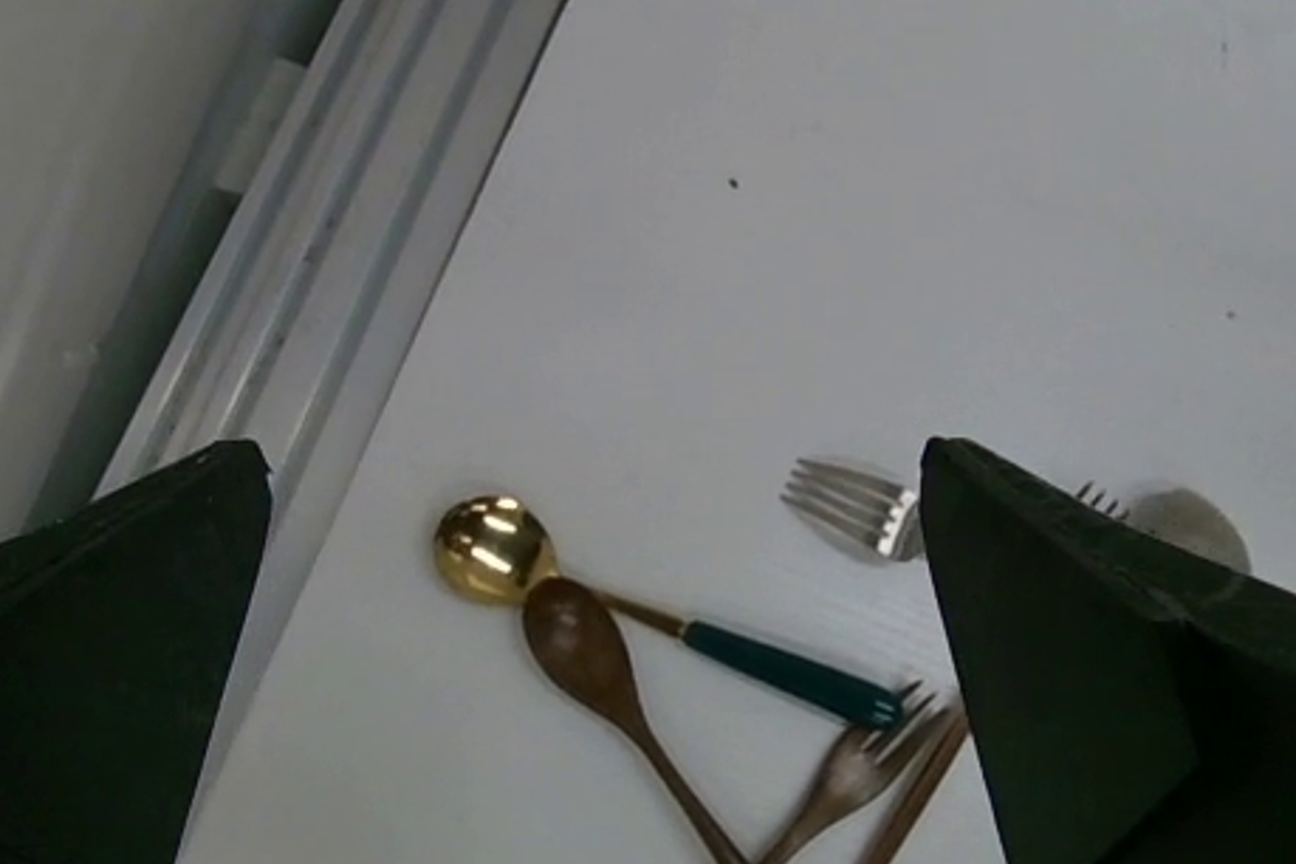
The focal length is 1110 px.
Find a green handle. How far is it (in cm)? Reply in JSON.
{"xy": [811, 681], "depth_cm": 40.7}
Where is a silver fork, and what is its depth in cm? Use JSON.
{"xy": [851, 498], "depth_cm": 43.7}
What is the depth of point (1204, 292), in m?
0.473
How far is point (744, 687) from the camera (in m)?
0.413
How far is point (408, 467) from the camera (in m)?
0.432
